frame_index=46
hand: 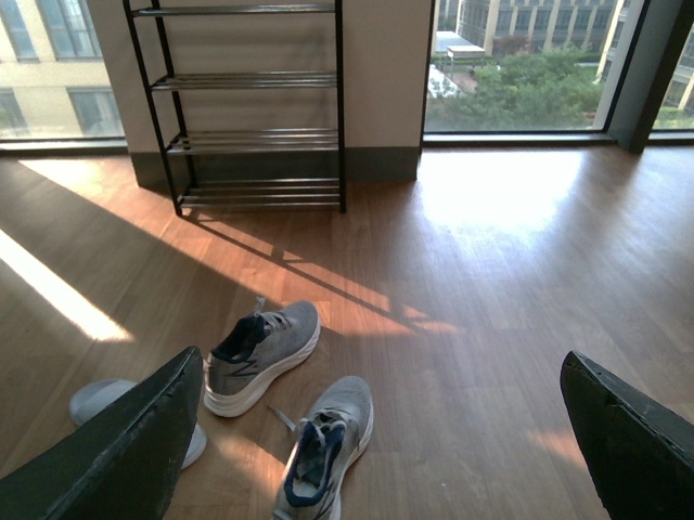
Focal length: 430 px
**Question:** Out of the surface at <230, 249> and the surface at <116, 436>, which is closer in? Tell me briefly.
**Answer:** Going with the surface at <116, 436>.

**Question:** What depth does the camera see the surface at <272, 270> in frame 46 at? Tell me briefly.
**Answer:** It's about 40.2 in away.

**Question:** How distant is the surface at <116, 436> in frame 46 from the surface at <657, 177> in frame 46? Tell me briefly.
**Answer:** roughly 71.3 in

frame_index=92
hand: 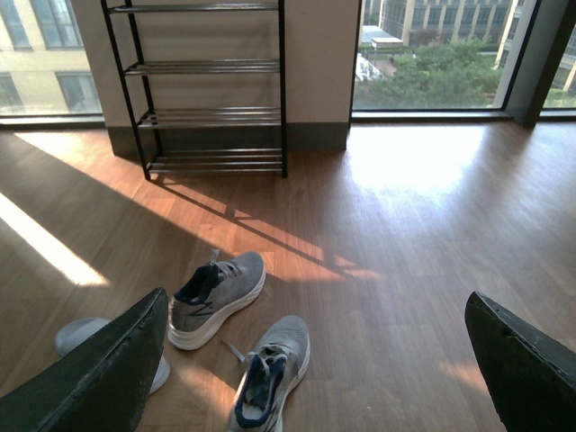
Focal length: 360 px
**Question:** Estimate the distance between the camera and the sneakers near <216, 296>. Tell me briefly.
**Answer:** The camera is 26.7 in from the sneakers near <216, 296>.

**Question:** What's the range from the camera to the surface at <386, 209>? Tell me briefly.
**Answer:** I'd say 42.8 in.

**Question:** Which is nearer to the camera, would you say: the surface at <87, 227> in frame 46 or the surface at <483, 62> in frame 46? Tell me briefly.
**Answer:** That would be the surface at <87, 227> in frame 46.

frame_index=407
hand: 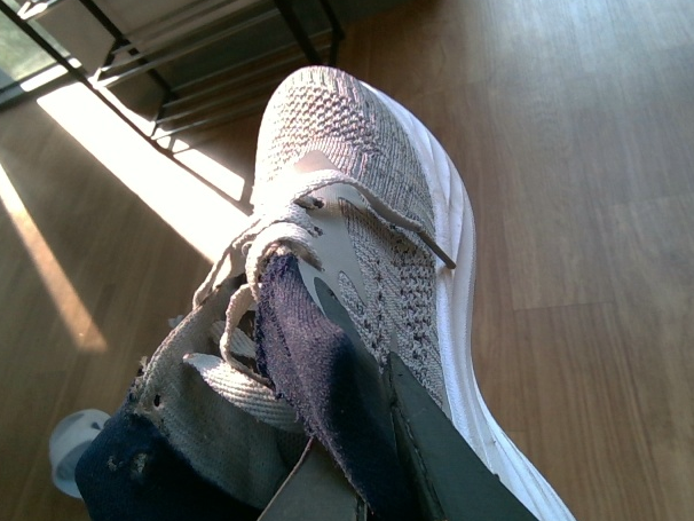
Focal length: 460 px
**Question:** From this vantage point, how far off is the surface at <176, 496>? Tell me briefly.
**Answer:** It's about 3.9 in away.

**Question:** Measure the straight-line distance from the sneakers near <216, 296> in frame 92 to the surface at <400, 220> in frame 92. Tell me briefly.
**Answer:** Straight line: 23.6 in.

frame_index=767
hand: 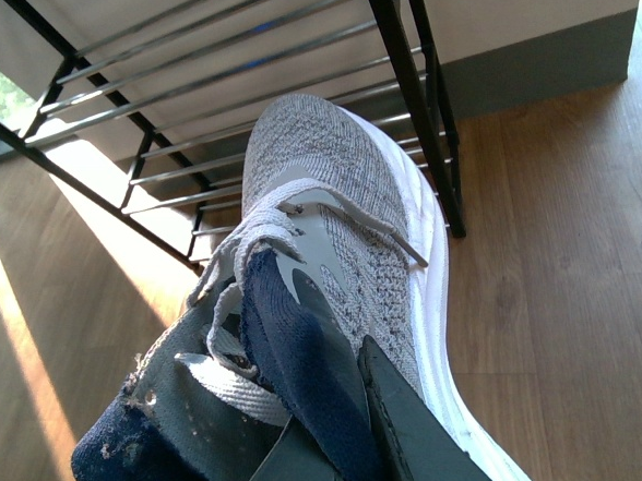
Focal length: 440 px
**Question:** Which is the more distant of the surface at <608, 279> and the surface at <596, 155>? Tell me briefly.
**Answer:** The surface at <596, 155> is more distant.

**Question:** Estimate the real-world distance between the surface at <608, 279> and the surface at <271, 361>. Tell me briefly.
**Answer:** Straight line: 22.7 in.

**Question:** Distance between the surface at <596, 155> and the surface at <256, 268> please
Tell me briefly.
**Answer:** About 26.4 in.

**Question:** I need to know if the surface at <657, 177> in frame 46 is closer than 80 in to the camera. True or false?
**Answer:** True.

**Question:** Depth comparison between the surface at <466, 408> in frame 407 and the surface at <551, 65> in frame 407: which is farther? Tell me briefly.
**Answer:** The surface at <551, 65> in frame 407 is deeper.

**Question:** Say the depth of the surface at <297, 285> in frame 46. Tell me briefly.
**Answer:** It's roughly 38.2 in from the lens.

